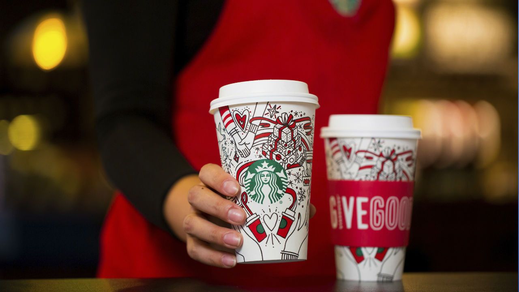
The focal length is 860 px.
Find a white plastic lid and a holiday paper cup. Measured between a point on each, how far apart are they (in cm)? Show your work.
White plastic lid: at (263, 92), depth ≈ 72.8 cm
Holiday paper cup: at (269, 164), depth ≈ 72.5 cm
Offset in the image plane ≈ 6.1 cm
Depth offset = 72.8 - 72.5 = 0.3 cm
Distance = √(offset in the image plane² + depth offset²) = √(6.1² + 0.3²) = 6.1 cm
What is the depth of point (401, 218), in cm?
82.5
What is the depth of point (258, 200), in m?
0.73
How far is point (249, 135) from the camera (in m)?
0.73
